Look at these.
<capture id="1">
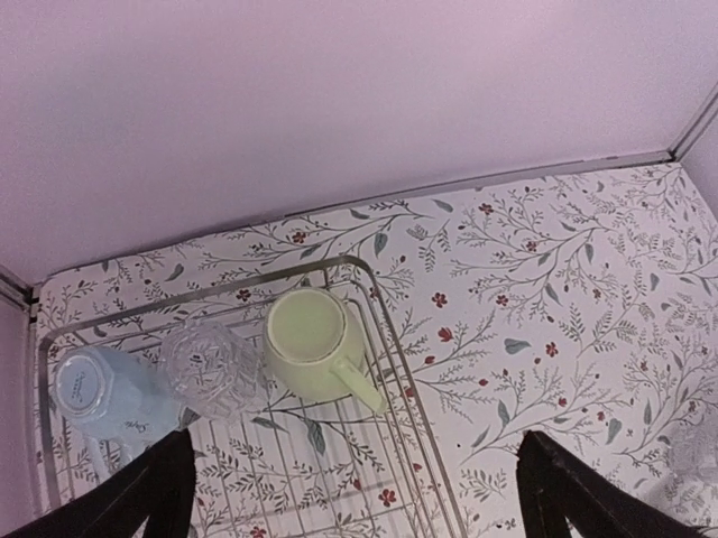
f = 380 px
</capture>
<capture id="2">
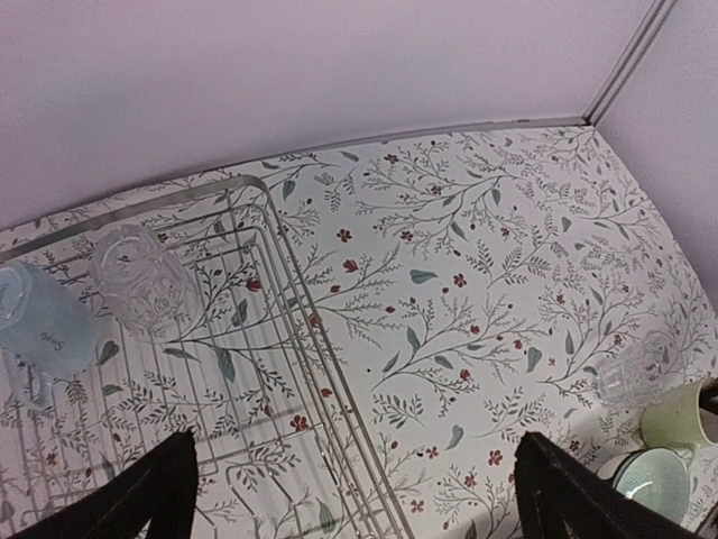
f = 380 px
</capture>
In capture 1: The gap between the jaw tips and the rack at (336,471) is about 27.1 centimetres.
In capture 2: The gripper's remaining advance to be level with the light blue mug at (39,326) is 11.5 centimetres.
